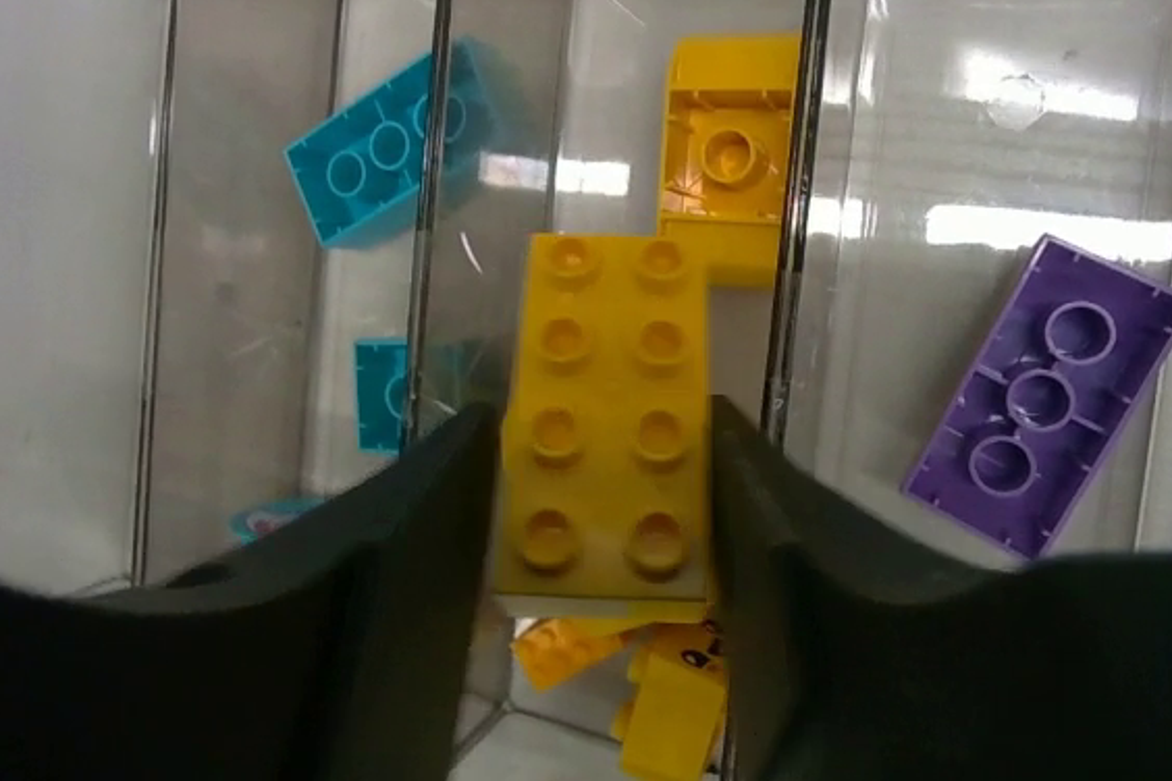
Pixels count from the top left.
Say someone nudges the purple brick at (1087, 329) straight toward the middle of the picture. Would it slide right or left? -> left
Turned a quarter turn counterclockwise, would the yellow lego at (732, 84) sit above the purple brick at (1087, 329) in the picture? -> no
